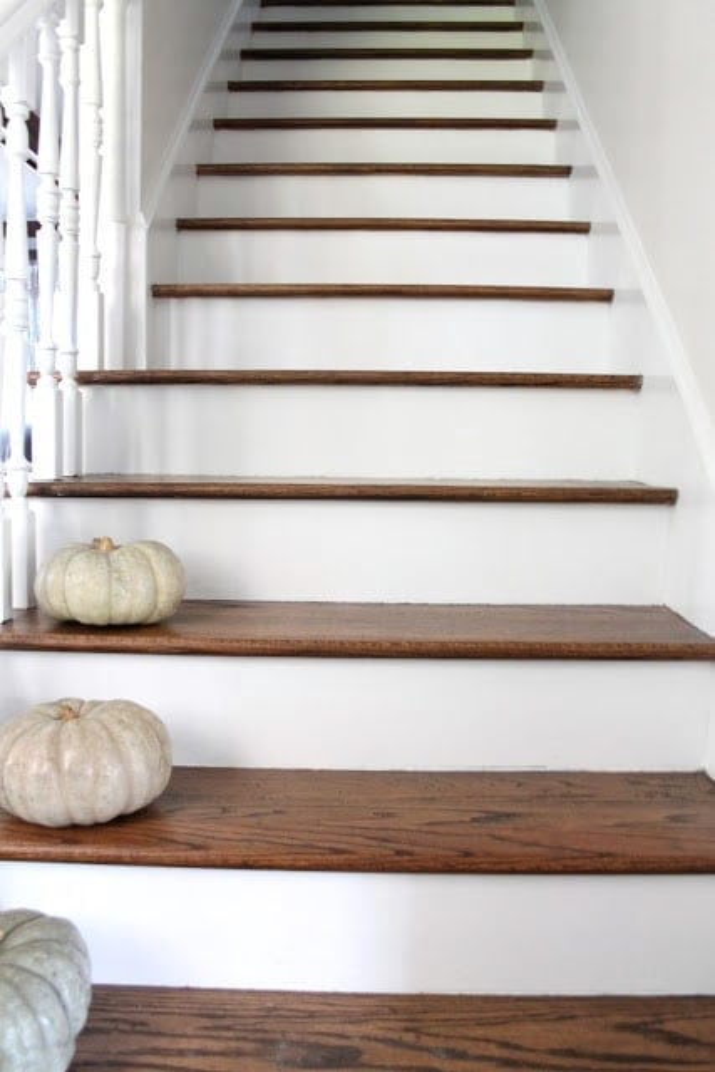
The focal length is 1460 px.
What is the direct line distance between the white stair riser seen at x=387, y=550 and the ribbed pumpkin seen at x=111, y=583? (in feet)
1.5 ft.

I need the length of the ribbed pumpkin seen at x=111, y=583. (in feet)
0.7 ft.

What is the longest measurement of the white baluster seen at x=46, y=267? (in feet)
2.4 ft.

Tell me how long the white stair riser seen at x=387, y=550 is, end to end. (in feet)
3.2 ft.

